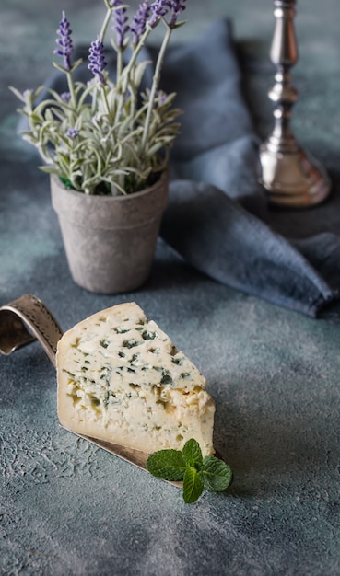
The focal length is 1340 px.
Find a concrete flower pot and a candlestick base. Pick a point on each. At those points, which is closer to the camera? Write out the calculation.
Concrete flower pot: at (110, 235), depth ≈ 102.3 cm
Candlestick base: at (292, 178), depth ≈ 119.4 cm
Compare the depths: 102.3 < 119.4
Closer to the camera: concrete flower pot
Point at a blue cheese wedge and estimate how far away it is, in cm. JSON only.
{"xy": [130, 384], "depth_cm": 87.0}
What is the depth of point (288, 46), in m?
1.15
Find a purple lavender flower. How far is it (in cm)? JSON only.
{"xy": [64, 41], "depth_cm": 95.4}
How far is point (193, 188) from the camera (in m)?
1.11
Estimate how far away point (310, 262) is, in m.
1.07
